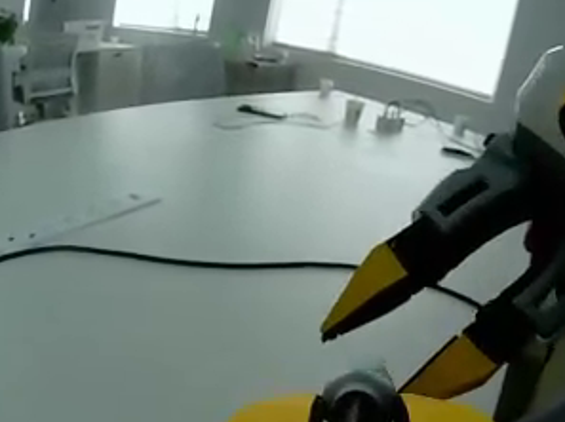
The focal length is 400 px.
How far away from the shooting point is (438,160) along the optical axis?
1176 millimetres

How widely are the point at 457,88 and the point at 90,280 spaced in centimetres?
241.0

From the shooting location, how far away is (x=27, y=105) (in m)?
2.91

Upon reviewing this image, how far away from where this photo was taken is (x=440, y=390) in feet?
0.47

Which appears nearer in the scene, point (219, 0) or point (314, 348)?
point (314, 348)

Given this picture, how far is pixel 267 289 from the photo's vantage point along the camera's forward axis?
486 mm

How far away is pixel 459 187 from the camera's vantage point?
0.18m

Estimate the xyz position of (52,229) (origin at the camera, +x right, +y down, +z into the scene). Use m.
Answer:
(-0.347, 0.025, 0.532)

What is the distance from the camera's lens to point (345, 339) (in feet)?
1.37

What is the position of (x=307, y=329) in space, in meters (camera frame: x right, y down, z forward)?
(0.025, 0.130, 0.428)

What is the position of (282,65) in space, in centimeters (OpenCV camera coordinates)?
(-2.5, -102.9, 273.8)

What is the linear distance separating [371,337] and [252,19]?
3.18 meters

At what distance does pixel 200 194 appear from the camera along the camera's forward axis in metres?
0.70

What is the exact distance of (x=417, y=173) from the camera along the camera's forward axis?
39.76 inches

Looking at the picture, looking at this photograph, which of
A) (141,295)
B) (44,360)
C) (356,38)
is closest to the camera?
(44,360)

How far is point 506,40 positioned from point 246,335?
239.6 cm

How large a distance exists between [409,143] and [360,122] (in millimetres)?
253

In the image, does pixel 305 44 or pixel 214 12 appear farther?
pixel 214 12

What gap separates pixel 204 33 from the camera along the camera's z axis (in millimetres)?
3433

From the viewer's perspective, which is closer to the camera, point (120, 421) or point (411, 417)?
point (411, 417)

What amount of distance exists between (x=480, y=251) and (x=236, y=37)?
9.513ft

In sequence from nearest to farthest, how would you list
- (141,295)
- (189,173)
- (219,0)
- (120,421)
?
(120,421) → (141,295) → (189,173) → (219,0)

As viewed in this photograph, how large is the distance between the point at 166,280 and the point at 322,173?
0.51 meters
